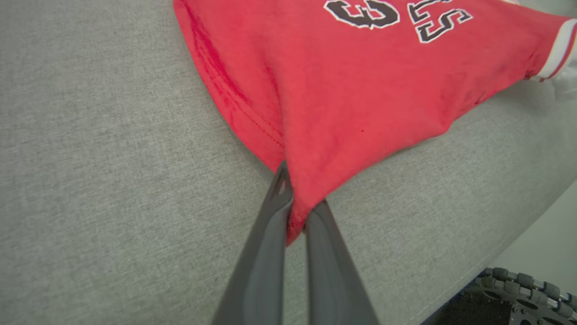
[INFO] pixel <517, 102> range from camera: 21.6 centimetres
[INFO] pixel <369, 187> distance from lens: 14.7 centimetres
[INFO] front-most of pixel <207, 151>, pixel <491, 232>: Pixel <207, 151>
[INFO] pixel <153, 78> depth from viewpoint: 14.6 centimetres
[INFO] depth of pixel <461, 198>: 16.3 centimetres
